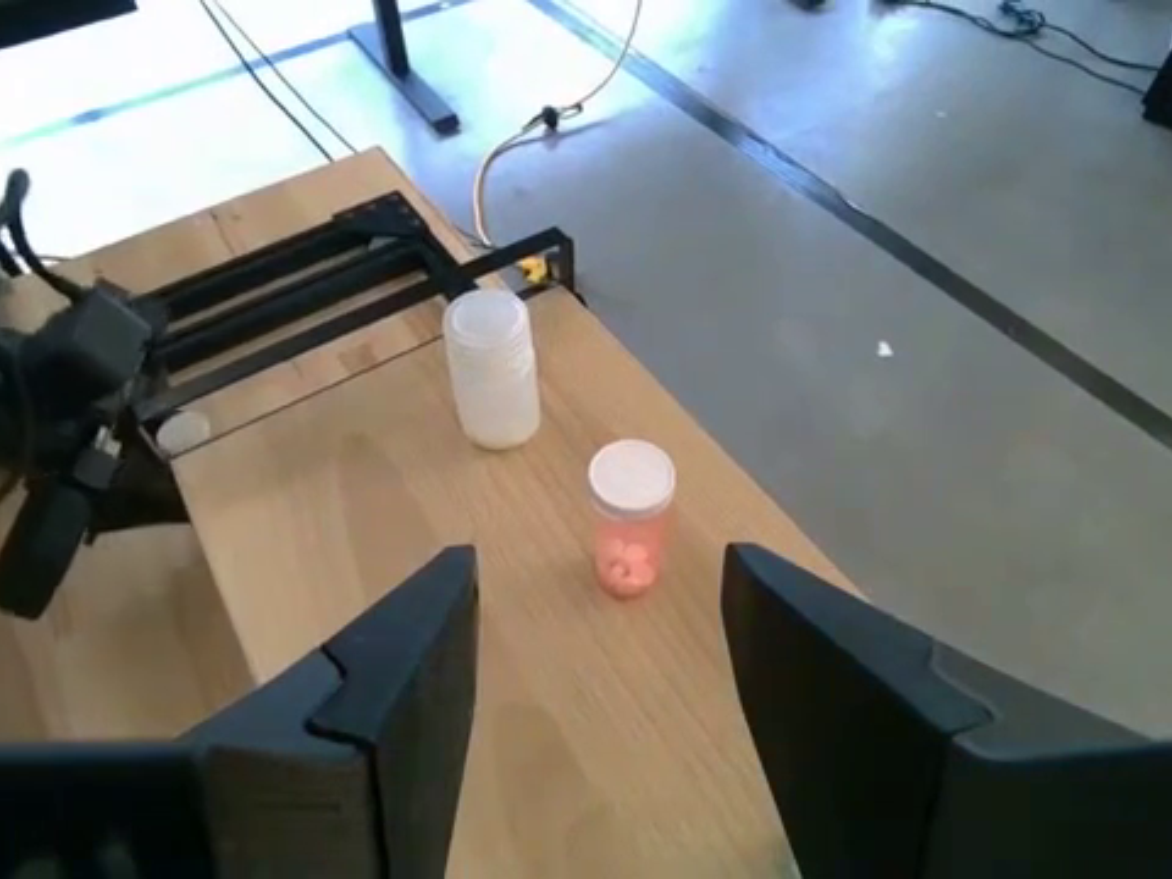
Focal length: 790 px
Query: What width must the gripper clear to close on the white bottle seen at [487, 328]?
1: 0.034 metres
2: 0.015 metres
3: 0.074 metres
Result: 1
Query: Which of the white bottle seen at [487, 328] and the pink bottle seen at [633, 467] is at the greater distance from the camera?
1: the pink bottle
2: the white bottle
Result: 2
